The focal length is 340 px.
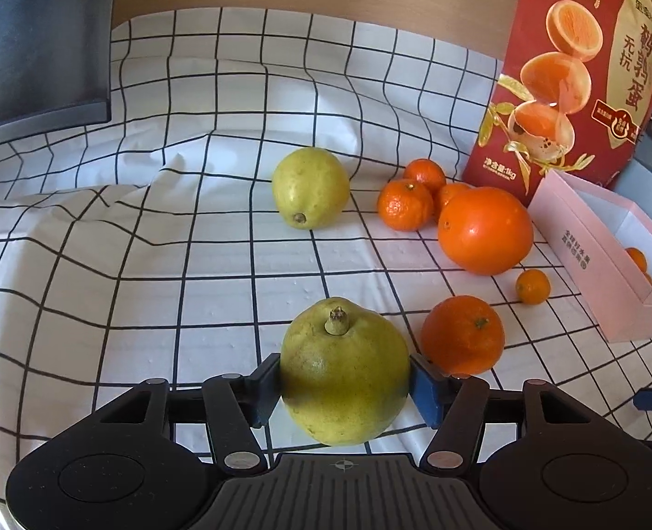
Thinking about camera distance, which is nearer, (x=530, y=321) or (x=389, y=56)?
(x=530, y=321)

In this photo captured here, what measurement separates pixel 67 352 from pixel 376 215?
0.867 ft

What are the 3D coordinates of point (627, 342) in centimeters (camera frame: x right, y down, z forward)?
(28.4, 7.1, 22.6)

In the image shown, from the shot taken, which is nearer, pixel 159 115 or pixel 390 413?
pixel 390 413

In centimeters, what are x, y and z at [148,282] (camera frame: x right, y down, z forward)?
(-11.8, 1.1, 20.8)

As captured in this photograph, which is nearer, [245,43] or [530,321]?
[530,321]

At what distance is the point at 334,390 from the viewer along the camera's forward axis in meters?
0.114

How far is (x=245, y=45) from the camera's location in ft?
0.978

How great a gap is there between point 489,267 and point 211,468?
23.1 centimetres

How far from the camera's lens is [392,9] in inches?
11.57

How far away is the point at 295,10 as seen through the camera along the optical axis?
284 millimetres

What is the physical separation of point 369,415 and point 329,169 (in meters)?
0.179

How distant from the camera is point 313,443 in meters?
0.151

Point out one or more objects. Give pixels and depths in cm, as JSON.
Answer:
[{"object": "yellow-green pear", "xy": [344, 374], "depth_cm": 11.4}, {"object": "mandarin", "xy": [462, 335], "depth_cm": 17.0}, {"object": "tiny orange fruit", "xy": [532, 287], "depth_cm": 23.4}]

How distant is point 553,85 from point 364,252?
0.283 meters

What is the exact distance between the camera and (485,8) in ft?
0.963

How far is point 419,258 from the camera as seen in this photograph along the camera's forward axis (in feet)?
0.878

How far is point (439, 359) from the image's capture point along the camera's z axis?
0.581 ft
